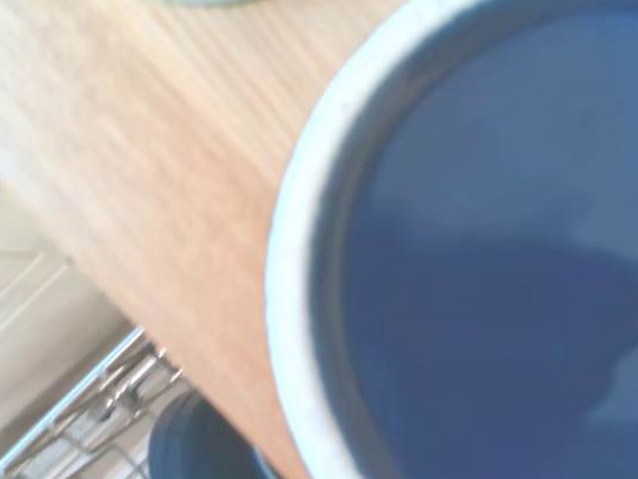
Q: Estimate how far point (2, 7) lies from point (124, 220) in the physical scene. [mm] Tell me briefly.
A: Somewhere around 62 millimetres.
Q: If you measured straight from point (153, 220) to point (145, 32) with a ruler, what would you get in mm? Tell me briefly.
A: It's about 48 millimetres.
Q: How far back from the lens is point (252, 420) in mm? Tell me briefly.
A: Somewhere near 179 millimetres.
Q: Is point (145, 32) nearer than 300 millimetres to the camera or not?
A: yes
